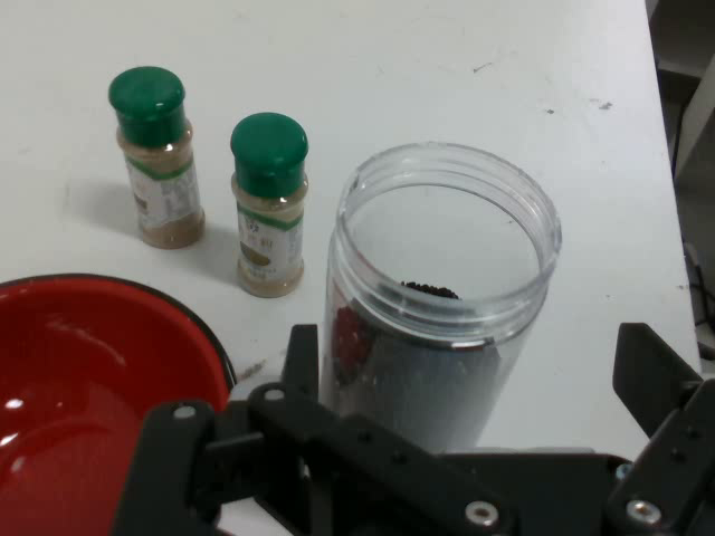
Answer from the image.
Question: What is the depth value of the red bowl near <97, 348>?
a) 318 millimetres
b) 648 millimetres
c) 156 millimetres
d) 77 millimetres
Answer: a

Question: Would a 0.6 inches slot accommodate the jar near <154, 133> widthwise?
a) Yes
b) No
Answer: b

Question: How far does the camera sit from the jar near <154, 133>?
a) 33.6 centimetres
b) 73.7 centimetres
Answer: a

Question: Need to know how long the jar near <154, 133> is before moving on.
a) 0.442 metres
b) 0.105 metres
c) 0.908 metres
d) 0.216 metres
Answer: b

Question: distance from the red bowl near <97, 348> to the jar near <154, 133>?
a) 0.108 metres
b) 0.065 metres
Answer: a

